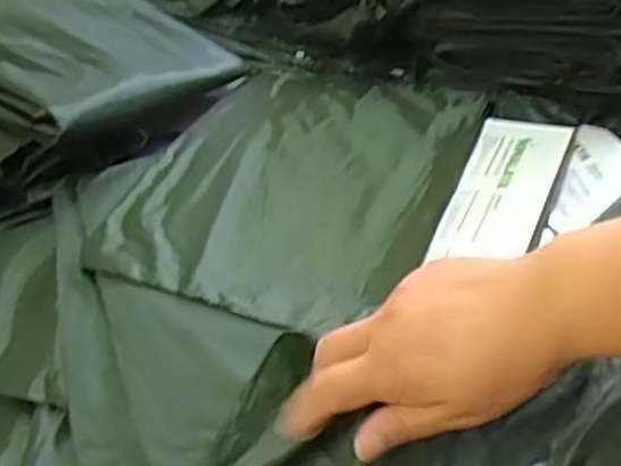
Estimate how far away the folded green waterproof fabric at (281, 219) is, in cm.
58.7
